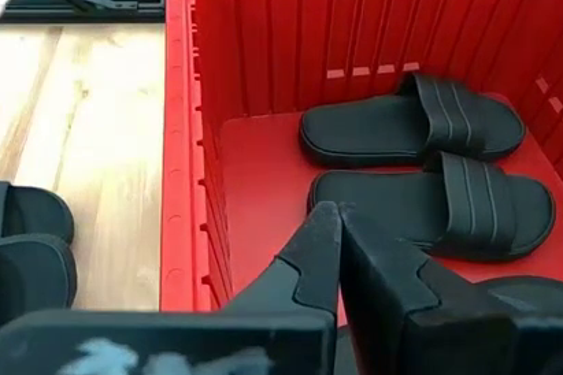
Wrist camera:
To sit in the horizontal centre of the image, should the bin near x=526, y=19 move right or left? left
In the photo, does the bin near x=526, y=19 lie right or left of the black slide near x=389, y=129? right
Which way, up or down in the image, would the bin near x=526, y=19 have to slide to end up at the black slide? down
